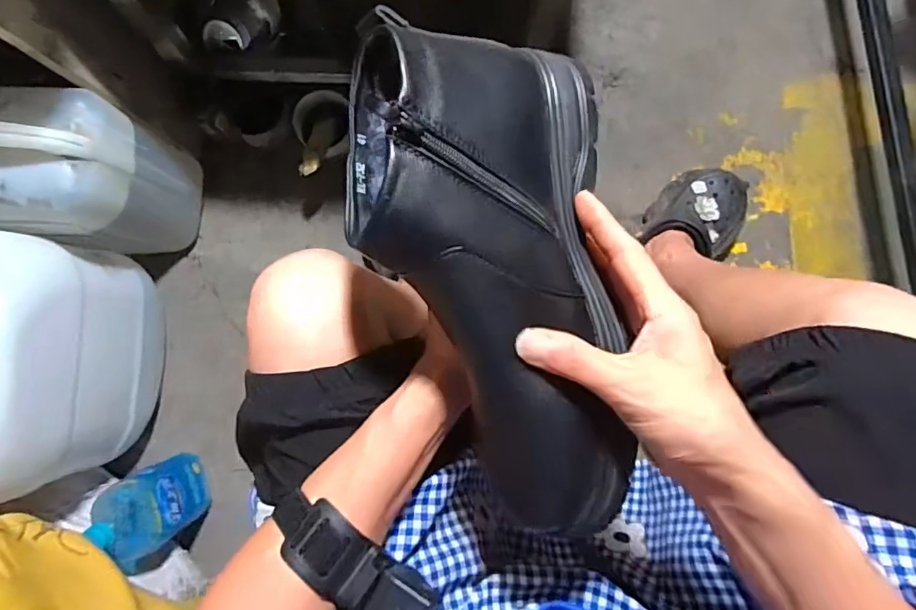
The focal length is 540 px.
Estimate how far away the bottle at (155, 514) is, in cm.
67.6
